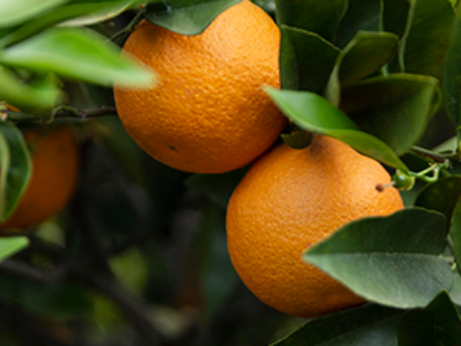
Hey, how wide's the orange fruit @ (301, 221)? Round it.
7 cm
